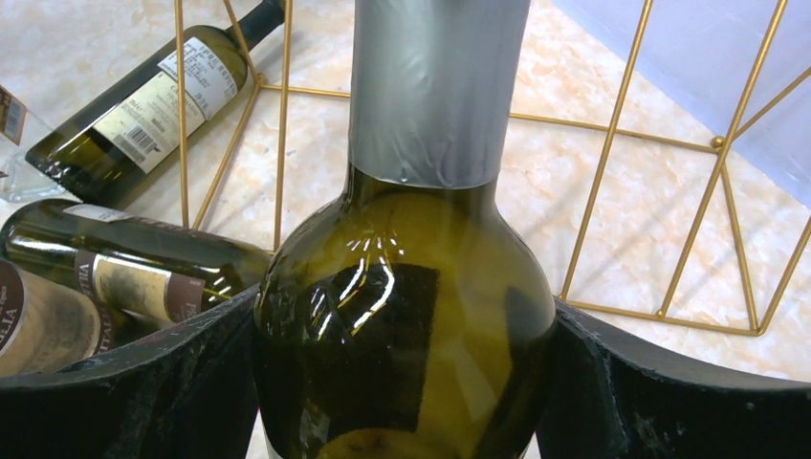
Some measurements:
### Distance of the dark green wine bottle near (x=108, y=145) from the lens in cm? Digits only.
35.2

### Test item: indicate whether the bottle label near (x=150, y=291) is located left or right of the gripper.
left

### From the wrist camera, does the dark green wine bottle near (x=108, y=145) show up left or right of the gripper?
left

